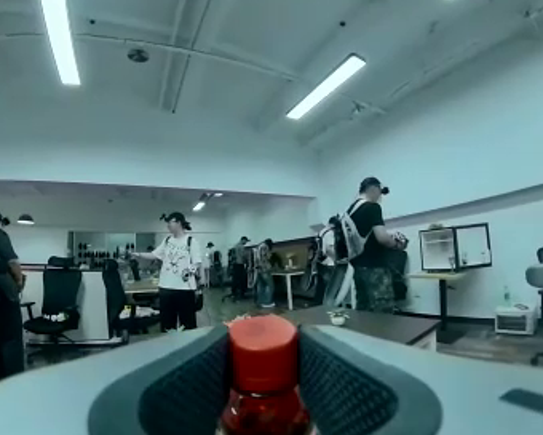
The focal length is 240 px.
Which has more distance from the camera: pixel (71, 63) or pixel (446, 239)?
Pixel (446, 239), by depth.
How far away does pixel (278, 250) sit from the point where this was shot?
The camera is 20.9 ft from pixel (278, 250).
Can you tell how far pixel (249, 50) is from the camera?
8.3 ft from the camera.
